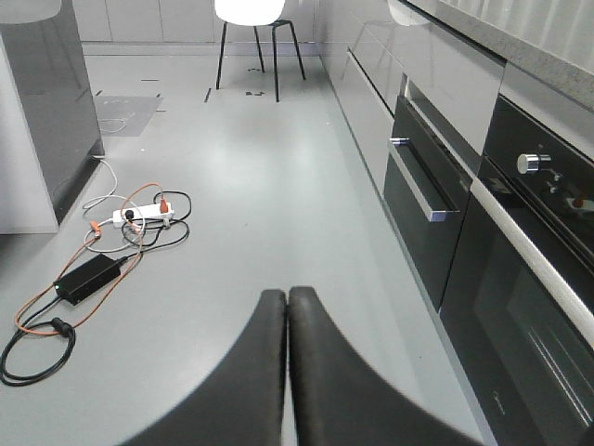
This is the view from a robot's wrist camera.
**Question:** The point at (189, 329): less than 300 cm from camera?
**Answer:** Yes

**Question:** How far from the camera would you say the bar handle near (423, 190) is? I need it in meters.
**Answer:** About 1.219 m

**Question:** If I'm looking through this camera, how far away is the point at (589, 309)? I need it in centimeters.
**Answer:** About 58.6 cm

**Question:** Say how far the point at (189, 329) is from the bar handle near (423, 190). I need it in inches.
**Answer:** About 29.7 in

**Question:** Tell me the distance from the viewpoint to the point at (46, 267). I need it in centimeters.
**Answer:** About 152.5 cm

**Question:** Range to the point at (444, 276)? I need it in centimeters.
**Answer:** About 116.3 cm

